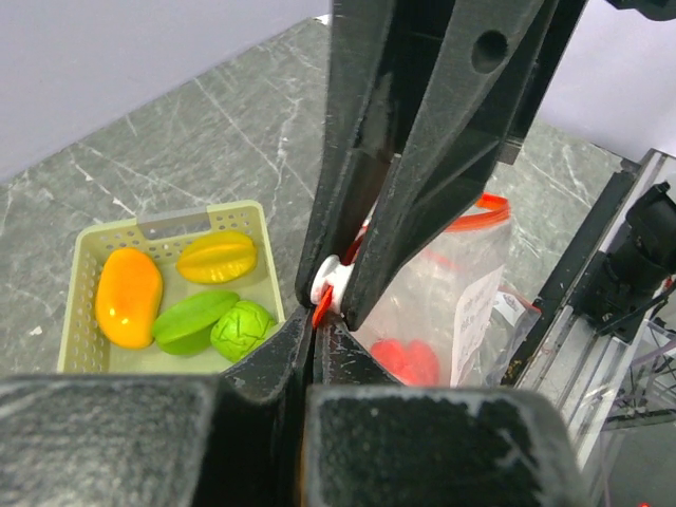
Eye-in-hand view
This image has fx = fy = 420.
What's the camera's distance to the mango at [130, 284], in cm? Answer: roughly 45.8 cm
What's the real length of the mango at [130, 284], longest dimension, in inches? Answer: roughly 4.4 in
